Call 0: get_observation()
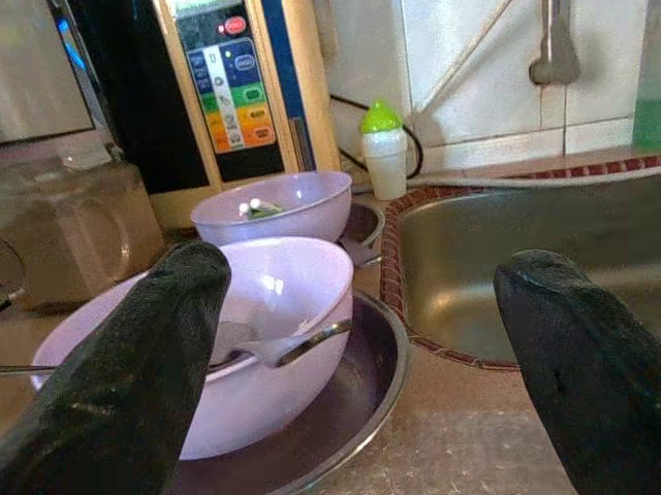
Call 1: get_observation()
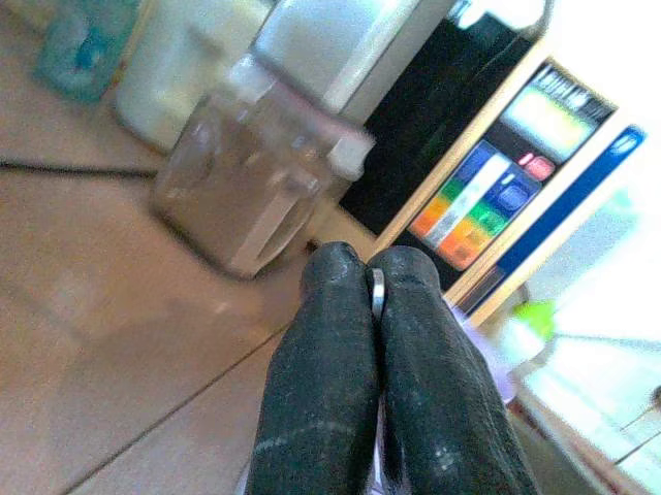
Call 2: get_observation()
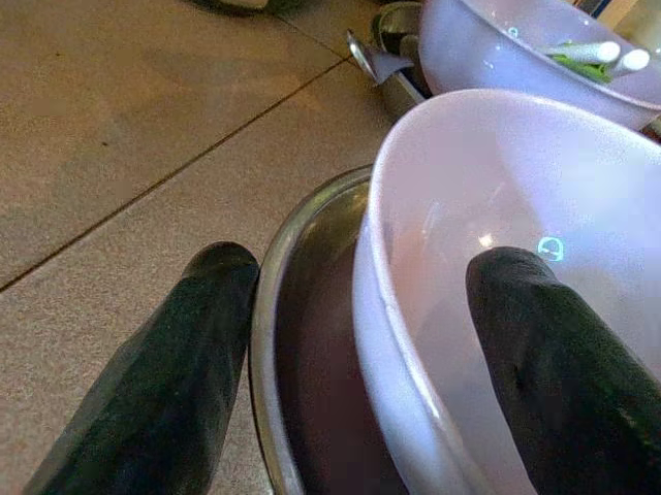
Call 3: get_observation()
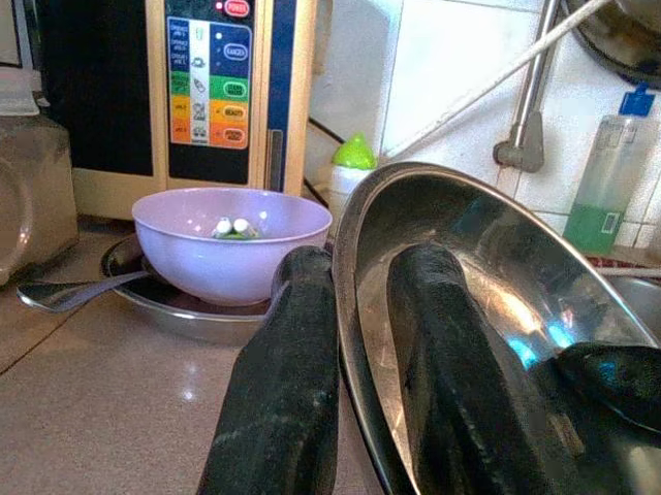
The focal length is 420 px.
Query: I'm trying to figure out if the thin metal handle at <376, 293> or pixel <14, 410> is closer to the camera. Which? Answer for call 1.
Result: thin metal handle at <376, 293>
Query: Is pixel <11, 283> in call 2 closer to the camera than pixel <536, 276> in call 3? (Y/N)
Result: Y
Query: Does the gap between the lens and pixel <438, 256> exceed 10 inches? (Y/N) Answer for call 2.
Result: N
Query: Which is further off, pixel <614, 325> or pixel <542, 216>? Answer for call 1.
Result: pixel <614, 325>
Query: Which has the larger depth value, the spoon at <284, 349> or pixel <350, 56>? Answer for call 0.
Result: pixel <350, 56>
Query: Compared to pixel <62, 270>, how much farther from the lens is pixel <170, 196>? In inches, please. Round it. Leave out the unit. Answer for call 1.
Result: 3
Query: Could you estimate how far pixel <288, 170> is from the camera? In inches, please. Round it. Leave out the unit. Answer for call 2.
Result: 7
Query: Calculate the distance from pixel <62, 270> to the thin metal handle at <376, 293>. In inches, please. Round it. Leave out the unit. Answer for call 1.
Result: 9
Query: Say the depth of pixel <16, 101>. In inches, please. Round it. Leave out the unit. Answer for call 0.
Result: 12
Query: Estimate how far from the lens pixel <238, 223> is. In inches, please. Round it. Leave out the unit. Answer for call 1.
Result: 12
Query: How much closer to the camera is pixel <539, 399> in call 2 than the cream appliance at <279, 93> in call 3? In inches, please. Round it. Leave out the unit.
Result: 11
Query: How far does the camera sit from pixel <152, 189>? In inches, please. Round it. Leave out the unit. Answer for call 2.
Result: 6
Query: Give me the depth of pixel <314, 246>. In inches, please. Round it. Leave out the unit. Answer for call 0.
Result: 9
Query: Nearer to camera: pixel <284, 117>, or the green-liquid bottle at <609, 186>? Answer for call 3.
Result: pixel <284, 117>
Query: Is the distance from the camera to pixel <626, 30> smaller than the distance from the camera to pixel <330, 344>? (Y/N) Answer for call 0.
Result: N
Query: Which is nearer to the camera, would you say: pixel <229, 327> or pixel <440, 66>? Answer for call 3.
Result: pixel <229, 327>
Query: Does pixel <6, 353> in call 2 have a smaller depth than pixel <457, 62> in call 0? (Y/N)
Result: Y
